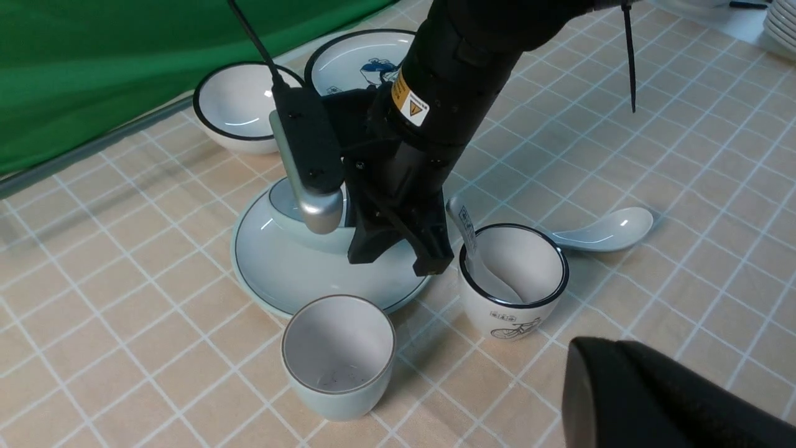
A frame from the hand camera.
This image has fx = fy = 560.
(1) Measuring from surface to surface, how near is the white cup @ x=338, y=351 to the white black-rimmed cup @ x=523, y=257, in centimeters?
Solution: 5.8
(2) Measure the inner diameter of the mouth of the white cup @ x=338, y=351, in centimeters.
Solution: 6.7
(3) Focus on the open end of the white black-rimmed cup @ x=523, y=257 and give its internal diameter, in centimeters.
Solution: 7.2
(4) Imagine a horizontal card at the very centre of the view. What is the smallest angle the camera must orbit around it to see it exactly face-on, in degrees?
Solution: 42
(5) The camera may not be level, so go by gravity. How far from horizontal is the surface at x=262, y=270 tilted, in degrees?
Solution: 15
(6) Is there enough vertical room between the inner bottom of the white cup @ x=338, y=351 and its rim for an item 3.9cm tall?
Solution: Yes
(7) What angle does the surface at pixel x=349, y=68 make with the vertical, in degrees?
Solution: 81
